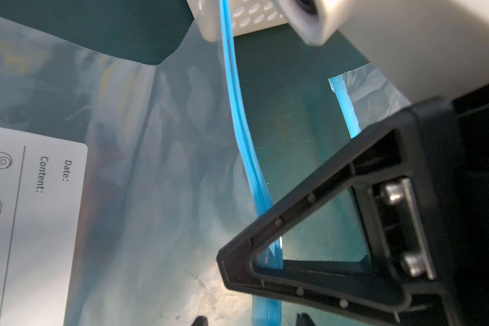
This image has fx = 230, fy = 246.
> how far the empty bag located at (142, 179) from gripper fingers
11.7 cm
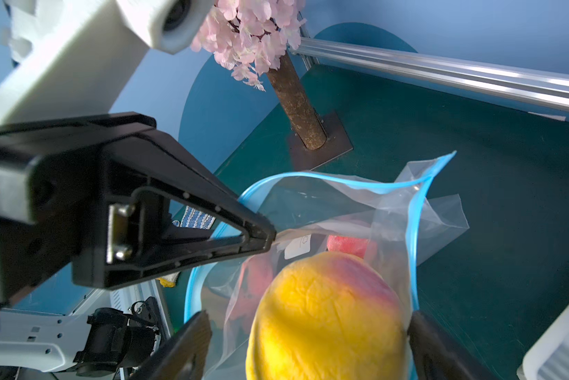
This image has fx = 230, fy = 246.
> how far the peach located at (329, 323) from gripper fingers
1.2 cm
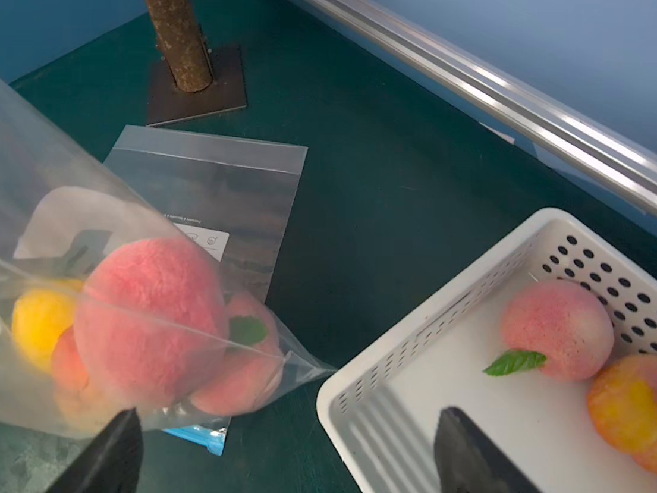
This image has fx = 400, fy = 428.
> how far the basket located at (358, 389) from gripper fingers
22.8 cm
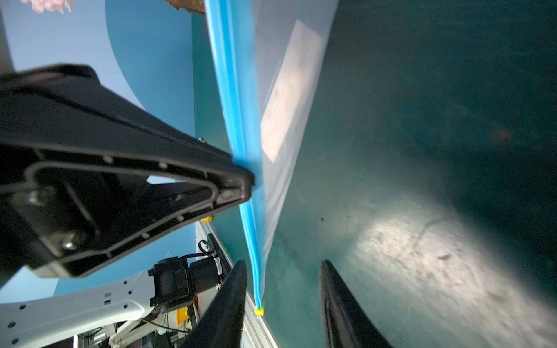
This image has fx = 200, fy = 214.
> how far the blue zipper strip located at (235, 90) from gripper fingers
8.1 cm
